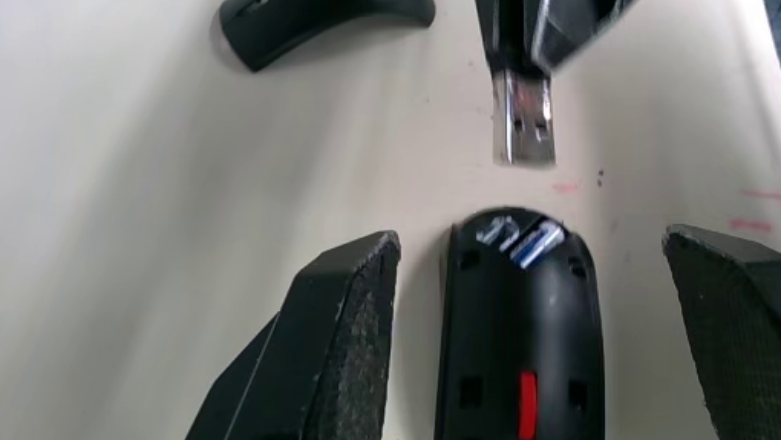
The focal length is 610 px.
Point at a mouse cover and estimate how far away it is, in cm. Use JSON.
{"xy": [326, 5], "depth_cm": 29.9}
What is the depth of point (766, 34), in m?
0.351
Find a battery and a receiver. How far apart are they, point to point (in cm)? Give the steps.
Battery: pixel (535, 246), depth: about 22.5 cm
Receiver: pixel (522, 117), depth: about 9.2 cm
Difference in the image plane: about 3.6 cm
Depth difference = 22.5 - 9.2 = 13.3 cm
Straight-line distance = sqrt(difference in the image plane^2 + depth difference^2) = sqrt(3.6^2 + 13.3^2) = 13.8 cm
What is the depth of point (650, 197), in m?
0.272
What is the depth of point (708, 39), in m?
0.342
